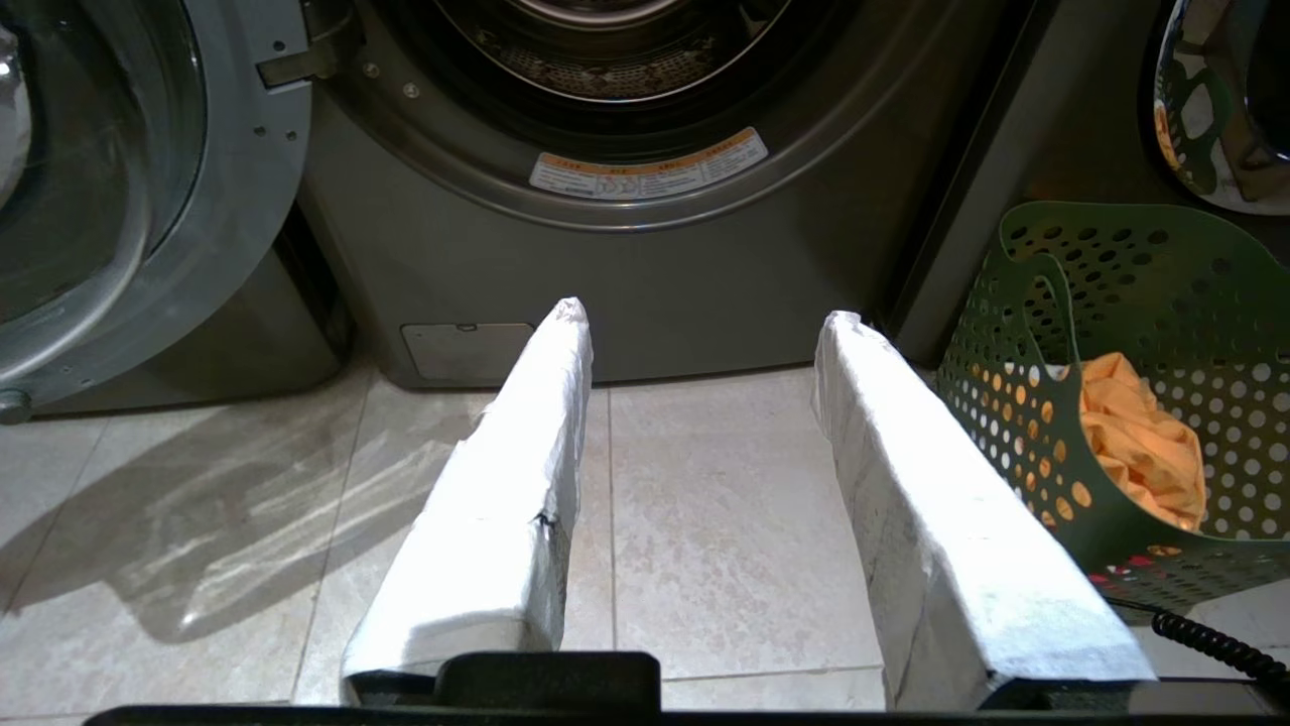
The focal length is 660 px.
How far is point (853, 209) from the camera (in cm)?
69.9
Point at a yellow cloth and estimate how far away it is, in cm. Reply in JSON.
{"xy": [1144, 445], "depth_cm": 65.7}
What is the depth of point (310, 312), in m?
0.801
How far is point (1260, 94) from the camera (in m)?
0.588
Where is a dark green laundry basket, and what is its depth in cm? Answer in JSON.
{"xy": [1144, 280], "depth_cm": 75.2}
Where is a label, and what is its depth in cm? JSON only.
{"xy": [570, 177], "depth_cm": 65.1}
